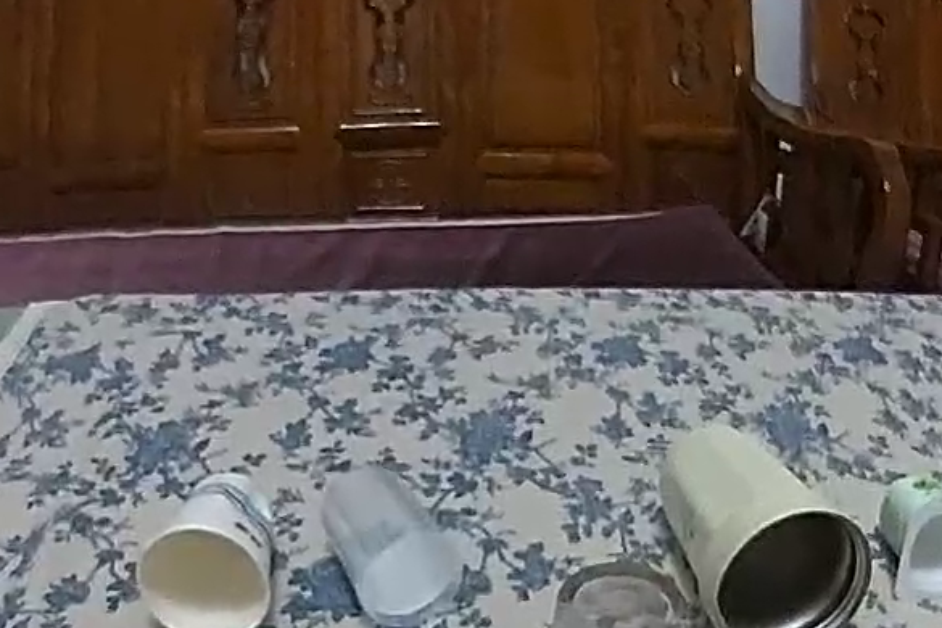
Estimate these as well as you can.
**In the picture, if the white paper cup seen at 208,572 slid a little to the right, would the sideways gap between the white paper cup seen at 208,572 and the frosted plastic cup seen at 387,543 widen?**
no

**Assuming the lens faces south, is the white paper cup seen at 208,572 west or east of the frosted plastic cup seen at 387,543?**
east

